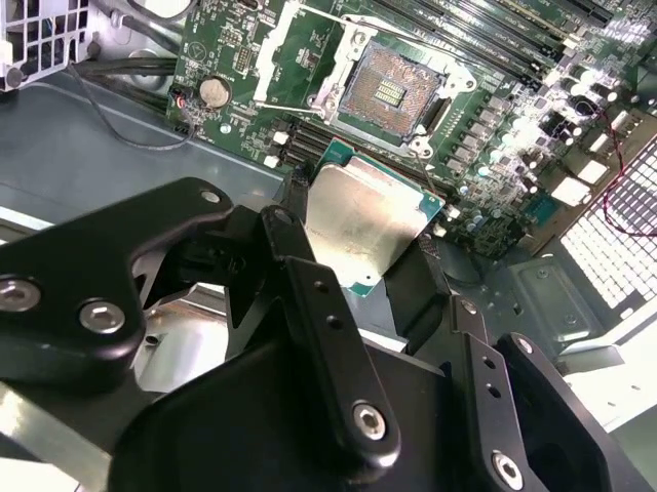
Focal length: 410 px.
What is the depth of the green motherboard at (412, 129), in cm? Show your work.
True size: about 31.0 cm
Endpoints: (198, 129), (631, 129)
Size in pixels = 631 - 198 = 433 px
Depth = focal length * true size / size in pixels = 410 * 31.0 / 433 = 29.4 cm
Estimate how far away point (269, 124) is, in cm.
30.2
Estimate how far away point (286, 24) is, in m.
0.219
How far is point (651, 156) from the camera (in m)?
0.262
